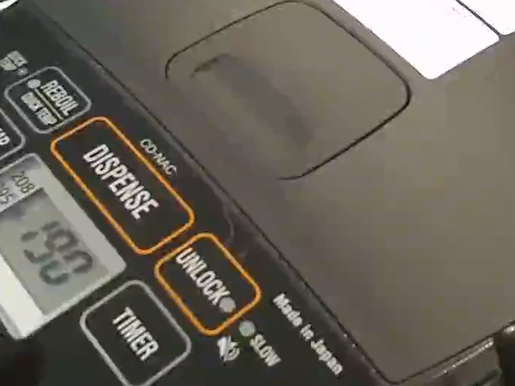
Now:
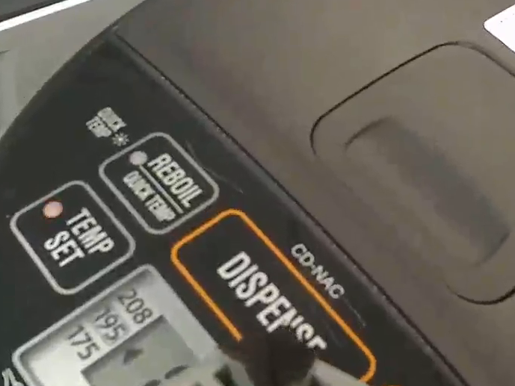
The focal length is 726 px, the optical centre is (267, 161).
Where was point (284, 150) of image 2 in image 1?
[145, 76]
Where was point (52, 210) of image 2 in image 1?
out of view
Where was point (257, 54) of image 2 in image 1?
[133, 10]
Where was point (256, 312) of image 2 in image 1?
[108, 183]
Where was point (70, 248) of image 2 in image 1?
out of view
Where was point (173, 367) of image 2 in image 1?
[47, 223]
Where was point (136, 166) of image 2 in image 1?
[31, 88]
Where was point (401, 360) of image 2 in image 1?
[214, 216]
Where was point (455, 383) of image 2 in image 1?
[255, 231]
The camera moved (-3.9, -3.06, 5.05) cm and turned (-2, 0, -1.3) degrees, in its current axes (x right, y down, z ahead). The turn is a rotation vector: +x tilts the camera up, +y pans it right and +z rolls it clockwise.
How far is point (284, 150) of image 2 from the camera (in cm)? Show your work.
Same point in image 1: (145, 76)
Lens distortion: small
Without the rotation = (145, 76) rotated by (2, 0, 1.3) degrees = (147, 47)
Disparity in x = 147 - 284 = -137 px
Pixels from centre = 147 - 267 = -120 px
Depth = (focal length * move right - pixels from centre * move ahead) / disparity = (726 * (-3.9) - (-120) * 5.05) / (-137) = (-2831.4 - (-606)) / (-137) = -2225.4 / (-137) = 16.2 cm
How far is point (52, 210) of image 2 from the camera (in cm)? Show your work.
Same point in image 1: out of view, so can't triangulate
Depth by eye ~ 14.8 cm
